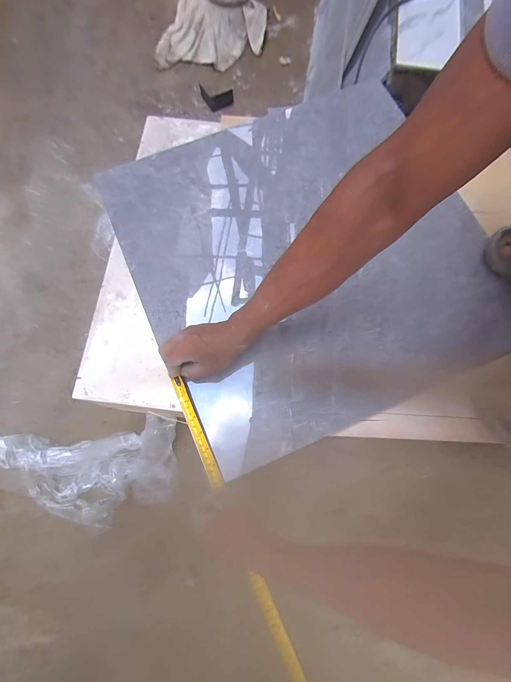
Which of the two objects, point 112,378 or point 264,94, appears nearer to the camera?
point 112,378

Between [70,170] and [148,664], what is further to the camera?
[70,170]

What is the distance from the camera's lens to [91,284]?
75.8cm

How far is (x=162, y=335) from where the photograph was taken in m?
0.46

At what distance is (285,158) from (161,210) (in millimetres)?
256

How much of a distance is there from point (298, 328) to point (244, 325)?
0.12 meters

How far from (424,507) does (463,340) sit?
0.29 metres

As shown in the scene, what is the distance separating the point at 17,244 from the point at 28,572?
783 millimetres

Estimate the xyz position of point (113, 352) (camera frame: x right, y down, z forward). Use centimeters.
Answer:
(-23.8, 2.8, 48.1)

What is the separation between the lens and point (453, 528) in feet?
1.31

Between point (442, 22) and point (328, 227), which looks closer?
point (328, 227)

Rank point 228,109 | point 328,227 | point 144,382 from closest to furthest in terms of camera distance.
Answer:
point 328,227
point 144,382
point 228,109

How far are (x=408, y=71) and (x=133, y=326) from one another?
2.587ft

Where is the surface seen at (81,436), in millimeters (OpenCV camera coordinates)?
(-389, 226, 612)

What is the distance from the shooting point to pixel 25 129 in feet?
3.06

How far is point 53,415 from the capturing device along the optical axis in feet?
2.06

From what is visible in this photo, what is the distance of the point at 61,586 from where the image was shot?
0.50m

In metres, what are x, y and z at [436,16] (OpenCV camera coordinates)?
(0.392, -0.679, 0.694)

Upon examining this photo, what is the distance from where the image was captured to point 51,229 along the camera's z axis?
0.80 metres

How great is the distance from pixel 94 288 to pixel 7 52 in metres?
0.86

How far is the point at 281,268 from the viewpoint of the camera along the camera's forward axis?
0.33 metres

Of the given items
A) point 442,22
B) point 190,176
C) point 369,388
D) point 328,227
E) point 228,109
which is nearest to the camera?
point 328,227

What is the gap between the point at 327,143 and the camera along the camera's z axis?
1.984 feet
